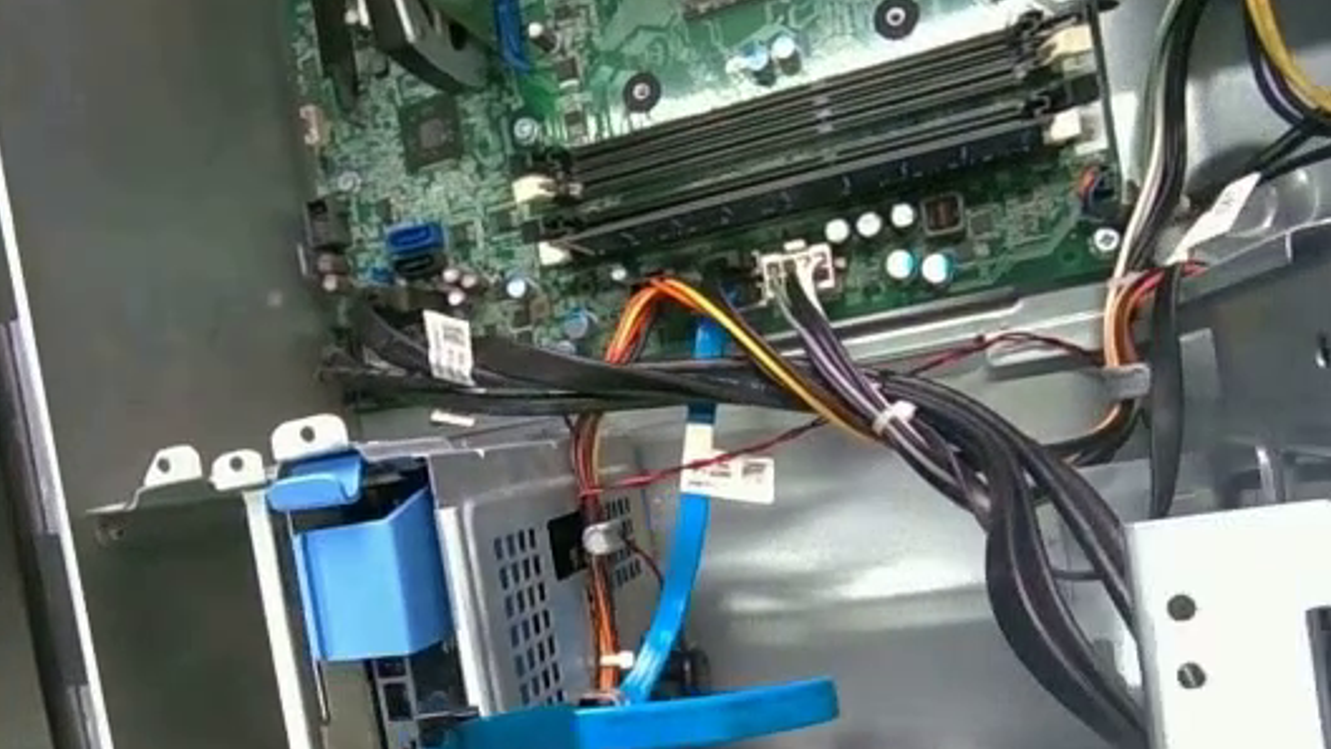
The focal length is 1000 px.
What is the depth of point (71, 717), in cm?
20.6
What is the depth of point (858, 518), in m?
0.313
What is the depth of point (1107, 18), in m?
0.268
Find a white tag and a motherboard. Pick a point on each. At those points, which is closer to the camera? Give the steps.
White tag: at (444, 331), depth: about 25.5 cm
Motherboard: at (578, 92), depth: about 31.2 cm
Compare the depths: 25.5 < 31.2
Closer: white tag
